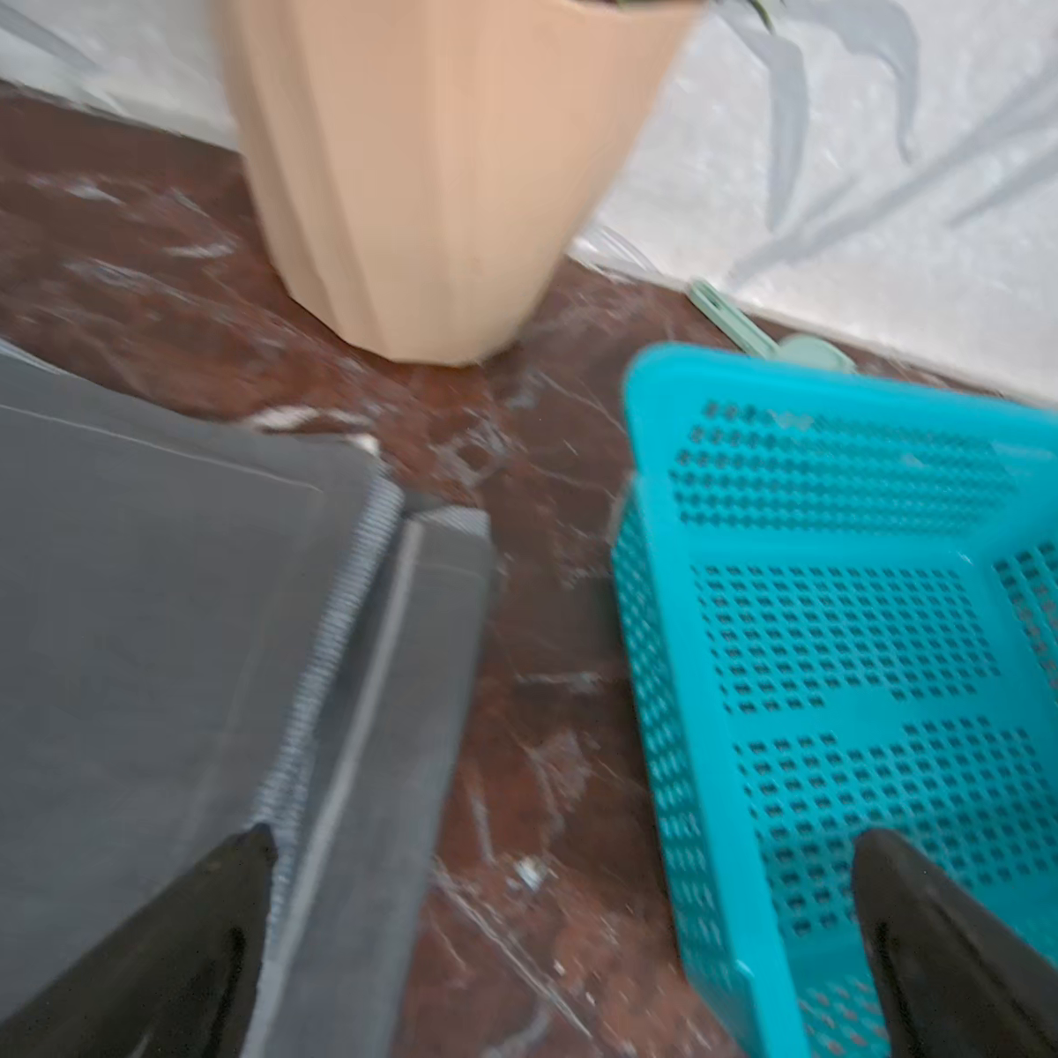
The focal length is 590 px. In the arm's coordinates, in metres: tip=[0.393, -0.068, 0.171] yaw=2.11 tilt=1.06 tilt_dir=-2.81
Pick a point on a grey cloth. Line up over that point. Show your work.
Grey cloth: at (17, 629)
Where the gripper would land: (417, 892)
Offset right in the picture ≈ -0.147 m
Offset up in the picture ≈ 0.072 m
Picture right, in the arm's axes = (cos(yaw), sin(yaw)) = (cos(2.11), sin(2.11)) = (-0.513, 0.858)
Picture up, in the arm's axes = (-sin(yaw), cos(yaw)) = (-0.858, -0.513)
Move = offset right × picture right + offset up × picture up = -0.147 × (-0.513, 0.858) + 0.072 × (-0.858, -0.513) = (0.014, -0.163) m
Target = tip + move = (0.393, -0.068) + (0.014, -0.163) = (0.407, -0.231) m
Distance to move = √(0.014² + (-0.163)²) = 0.164 m
Lined up to begin with (within 0.02 m)? 0.164 ≥ 0.02, so no
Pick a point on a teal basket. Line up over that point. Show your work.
Teal basket: at (945, 641)
Where the gripper would land: (417, 892)
Offset right in the picture ≈ 0.316 m
Offset up in the picture ≈ 0.131 m
Picture right, in the arm's axes = (cos(yaw), sin(yaw)) = (cos(2.11), sin(2.11)) = (-0.513, 0.858)
Picture up, in the arm's axes = (-sin(yaw), cos(yaw)) = (-0.858, -0.513)
Move = offset right × picture right + offset up × picture up = 0.316 × (-0.513, 0.858) + 0.131 × (-0.858, -0.513) = (-0.275, 0.204) m
Target = tip + move = (0.393, -0.068) + (-0.275, 0.204) = (0.118, 0.136) m
Distance to move = √((-0.275)² + 0.204²) = 0.342 m
Lined up to begin with (within 0.02 m)? 0.342 ≥ 0.02, so no
